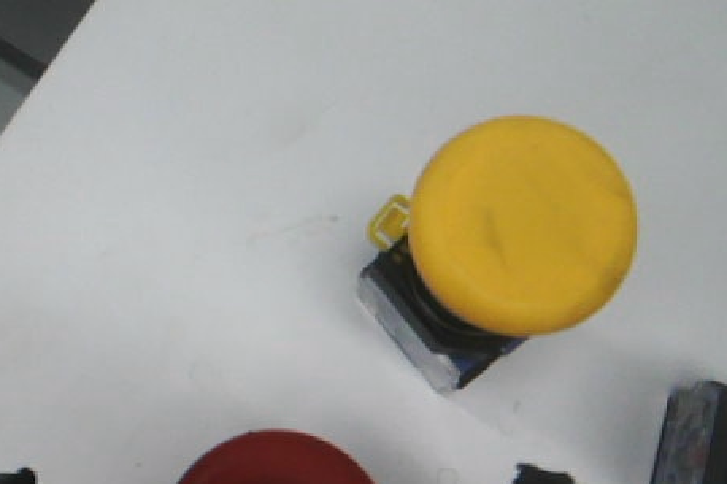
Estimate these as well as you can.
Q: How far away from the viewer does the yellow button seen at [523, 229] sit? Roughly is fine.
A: That's 13 cm.
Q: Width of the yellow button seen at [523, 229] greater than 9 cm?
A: no
